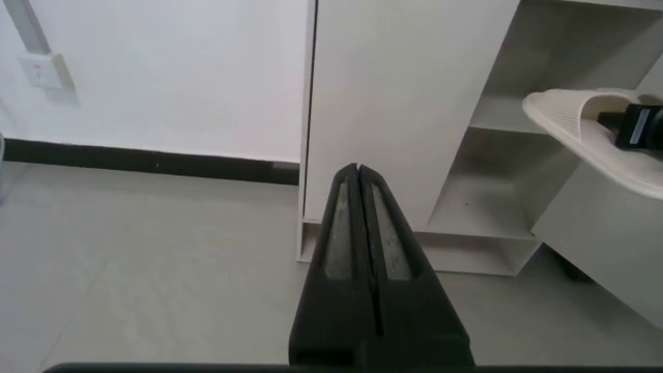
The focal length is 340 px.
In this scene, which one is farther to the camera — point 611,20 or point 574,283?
point 574,283

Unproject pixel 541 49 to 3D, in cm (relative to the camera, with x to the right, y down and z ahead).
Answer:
(38.8, -25.9, 60.8)

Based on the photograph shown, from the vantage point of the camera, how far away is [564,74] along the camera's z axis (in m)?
0.571

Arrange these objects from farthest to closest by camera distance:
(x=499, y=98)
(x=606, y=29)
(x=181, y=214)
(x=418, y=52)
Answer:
(x=181, y=214), (x=499, y=98), (x=606, y=29), (x=418, y=52)

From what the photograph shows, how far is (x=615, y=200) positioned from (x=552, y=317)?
0.298m

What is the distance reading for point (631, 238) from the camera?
1.538ft

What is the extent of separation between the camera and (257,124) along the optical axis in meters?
0.737

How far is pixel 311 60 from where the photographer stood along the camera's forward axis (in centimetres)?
40.7

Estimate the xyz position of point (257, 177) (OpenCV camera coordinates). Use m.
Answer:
(-0.174, -0.031, 0.814)

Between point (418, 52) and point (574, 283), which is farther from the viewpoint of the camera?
point (574, 283)

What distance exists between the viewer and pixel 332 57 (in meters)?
0.406

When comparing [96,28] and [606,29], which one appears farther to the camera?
[96,28]

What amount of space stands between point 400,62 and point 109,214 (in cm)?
66.2

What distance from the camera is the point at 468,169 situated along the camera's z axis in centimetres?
72.7

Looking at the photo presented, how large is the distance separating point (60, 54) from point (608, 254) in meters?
1.018

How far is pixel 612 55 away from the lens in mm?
478

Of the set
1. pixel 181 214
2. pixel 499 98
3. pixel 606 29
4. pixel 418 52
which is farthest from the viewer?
pixel 181 214

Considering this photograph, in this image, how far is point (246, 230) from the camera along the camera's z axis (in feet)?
2.363

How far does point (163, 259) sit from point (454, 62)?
606mm

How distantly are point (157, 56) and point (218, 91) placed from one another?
12.5 cm

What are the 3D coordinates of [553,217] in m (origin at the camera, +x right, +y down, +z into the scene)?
(0.388, 0.046, 0.575)

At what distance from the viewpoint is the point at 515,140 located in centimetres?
70.4

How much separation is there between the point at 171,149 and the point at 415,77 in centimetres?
59.0
